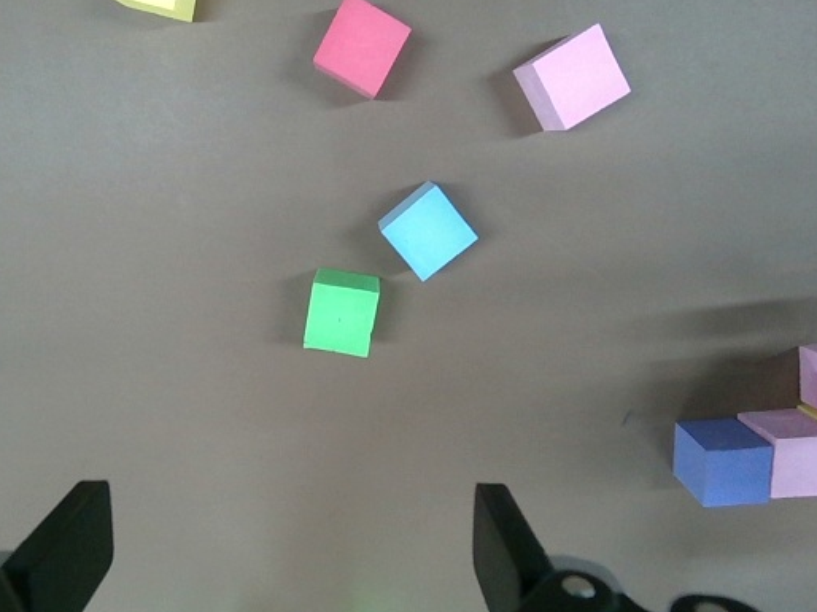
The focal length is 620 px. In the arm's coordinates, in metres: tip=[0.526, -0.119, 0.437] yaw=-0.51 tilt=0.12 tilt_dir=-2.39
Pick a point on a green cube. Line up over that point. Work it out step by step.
Green cube: at (345, 296)
Where the gripper would land: (337, 257)
Error right in the image ≈ 0.009 m
Error up in the image ≈ -0.025 m
Image right, in the arm's axes = (cos(yaw), sin(yaw)) = (cos(-0.51), sin(-0.51)) = (0.873, -0.488)
Image up, in the arm's axes = (-sin(yaw), cos(yaw)) = (0.488, 0.873)
Move = error right · image right + error up · image up = 0.009 · (0.873, -0.488) + (-0.025) · (0.488, 0.873) = (-0.004, -0.026) m
Goal = tip + move = (0.526, -0.119) + (-0.004, -0.026) = (0.522, -0.145) m
Length of the move = √((-0.004)² + (-0.026)²) = 0.026 m
Lined up already (within 0.02 m)? 0.026 ≥ 0.02, so no
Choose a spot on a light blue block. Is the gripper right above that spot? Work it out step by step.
Light blue block: at (426, 231)
Where the gripper would land: (337, 257)
Error right in the image ≈ 0.079 m
Error up in the image ≈ 0.033 m
Image right, in the arm's axes = (cos(yaw), sin(yaw)) = (cos(-0.51), sin(-0.51)) = (0.873, -0.488)
Image up, in the arm's axes = (-sin(yaw), cos(yaw)) = (0.488, 0.873)
Move = error right · image right + error up · image up = 0.079 · (0.873, -0.488) + 0.033 · (0.488, 0.873) = (0.085, -0.010) m
Goal = tip + move = (0.526, -0.119) + (0.085, -0.010) = (0.611, -0.129) m
Length of the move = √(0.085² + (-0.010)²) = 0.086 m
Lined up (within 0.02 m)? 0.086 ≥ 0.02, so no
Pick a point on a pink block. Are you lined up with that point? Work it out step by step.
Pink block: at (363, 42)
Where the gripper would land: (337, 257)
Error right in the image ≈ 0.025 m
Error up in the image ≈ 0.187 m
Image right, in the arm's axes = (cos(yaw), sin(yaw)) = (cos(-0.51), sin(-0.51)) = (0.873, -0.488)
Image up, in the arm's axes = (-sin(yaw), cos(yaw)) = (0.488, 0.873)
Move = error right · image right + error up · image up = 0.025 · (0.873, -0.488) + 0.187 · (0.488, 0.873) = (0.113, 0.151) m
Goal = tip + move = (0.526, -0.119) + (0.113, 0.151) = (0.639, 0.032) m
Length of the move = √(0.113² + 0.151²) = 0.189 m
Lined up (within 0.02 m)? 0.189 ≥ 0.02, so no
